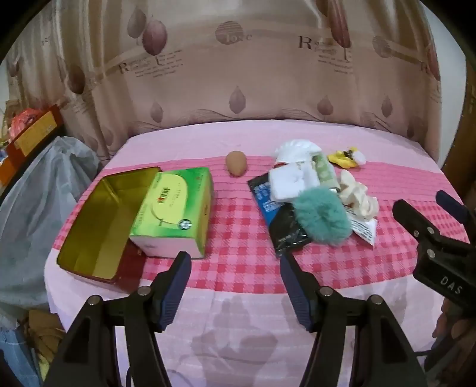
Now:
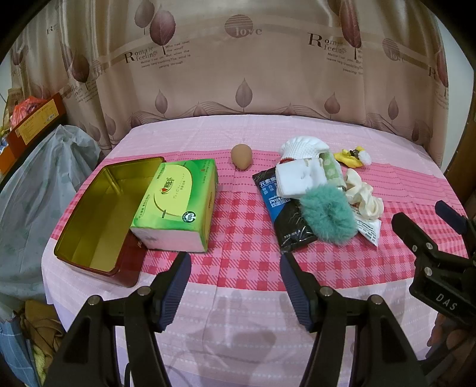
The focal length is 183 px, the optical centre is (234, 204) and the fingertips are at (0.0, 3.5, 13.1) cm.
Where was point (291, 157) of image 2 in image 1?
[284, 162]
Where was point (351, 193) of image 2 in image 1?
[345, 194]
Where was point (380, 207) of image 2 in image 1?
[375, 206]
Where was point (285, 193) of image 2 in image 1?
[278, 197]
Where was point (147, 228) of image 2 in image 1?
[146, 236]
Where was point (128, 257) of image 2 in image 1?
[129, 265]
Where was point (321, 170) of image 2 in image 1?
[314, 173]
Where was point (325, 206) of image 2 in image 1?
[318, 208]
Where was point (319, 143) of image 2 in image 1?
[311, 146]
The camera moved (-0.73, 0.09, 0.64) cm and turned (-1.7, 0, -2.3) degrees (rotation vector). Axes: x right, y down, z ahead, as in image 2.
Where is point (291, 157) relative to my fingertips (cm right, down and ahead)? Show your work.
Same point in image 1: (284, 162)
Lens distortion: small
Corrected for the turn = (284, 162) rotated by (1.7, 0, 2.3) degrees = (286, 158)
Shift in x = 286 - 291 = -5 px, too small to triangulate
Depth by eye ≈ 28.2 cm
Right of the camera ≈ 9.4 cm
Down from the camera ≈ -7.7 cm
From the fingertips = (right, down, depth) - fingertips = (9.4, -7.7, 28.2) - (0.0, 3.5, 13.1) = (9.4, -11.2, 15.1) cm
Between the fingers? no
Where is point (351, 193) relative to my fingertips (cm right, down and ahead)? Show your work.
Same point in image 1: (345, 194)
Lens distortion: too large to triangulate
Depth by eye ≈ 24.2 cm
Right of the camera ≈ 18.1 cm
Down from the camera ≈ -1.8 cm
From the fingertips = (right, down, depth) - fingertips = (18.1, -1.8, 24.2) - (0.0, 3.5, 13.1) = (18.1, -5.3, 11.1) cm
Between the fingers? no
